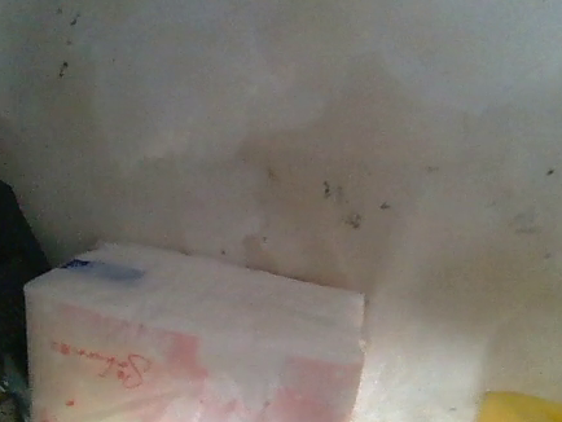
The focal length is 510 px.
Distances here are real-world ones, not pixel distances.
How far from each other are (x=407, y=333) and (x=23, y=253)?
75 millimetres

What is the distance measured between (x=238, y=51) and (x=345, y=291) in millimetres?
46

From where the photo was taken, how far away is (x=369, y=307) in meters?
0.097

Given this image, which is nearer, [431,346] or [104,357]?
[104,357]

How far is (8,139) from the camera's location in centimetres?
9.4

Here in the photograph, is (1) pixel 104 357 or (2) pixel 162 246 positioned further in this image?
(2) pixel 162 246

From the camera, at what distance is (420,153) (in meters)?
0.087

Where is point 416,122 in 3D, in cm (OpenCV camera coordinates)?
(2.2, -1.5, 8.6)

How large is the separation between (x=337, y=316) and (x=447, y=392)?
3.4cm

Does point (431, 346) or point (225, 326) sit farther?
point (431, 346)

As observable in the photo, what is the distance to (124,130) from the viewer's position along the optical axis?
0.301ft

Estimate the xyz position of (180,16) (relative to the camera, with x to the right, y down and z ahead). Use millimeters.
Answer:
(-17, -32, 85)

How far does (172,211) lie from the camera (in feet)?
0.313

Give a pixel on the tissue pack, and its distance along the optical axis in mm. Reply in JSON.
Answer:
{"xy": [196, 388], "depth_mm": 74}

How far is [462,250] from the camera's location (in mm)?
92

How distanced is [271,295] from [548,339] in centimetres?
5.2

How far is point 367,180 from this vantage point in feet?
0.294

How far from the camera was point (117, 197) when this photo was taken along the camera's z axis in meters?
0.096
